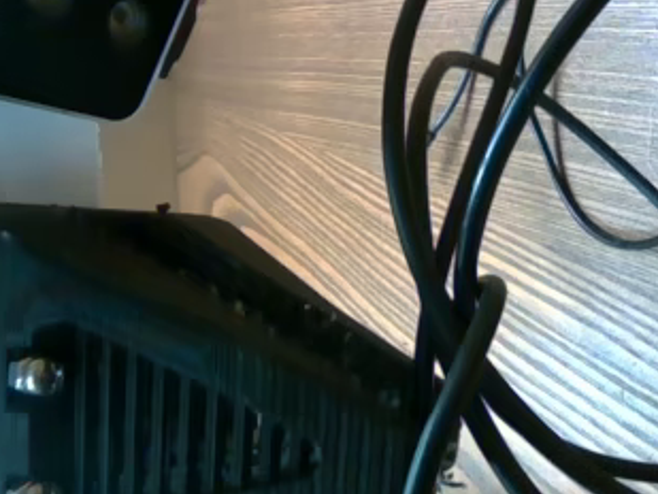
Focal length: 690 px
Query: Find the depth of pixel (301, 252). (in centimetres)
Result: Somewhere near 52.2 cm.
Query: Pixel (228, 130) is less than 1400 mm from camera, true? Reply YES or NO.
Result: YES.
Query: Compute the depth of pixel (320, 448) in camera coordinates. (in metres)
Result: Estimated at 0.103 m.
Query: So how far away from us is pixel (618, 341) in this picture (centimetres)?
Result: Close to 24.8 cm.
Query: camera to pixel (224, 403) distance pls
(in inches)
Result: Pixel (224, 403) sits about 4.1 in away.
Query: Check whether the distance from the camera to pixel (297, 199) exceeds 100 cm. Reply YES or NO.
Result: NO.
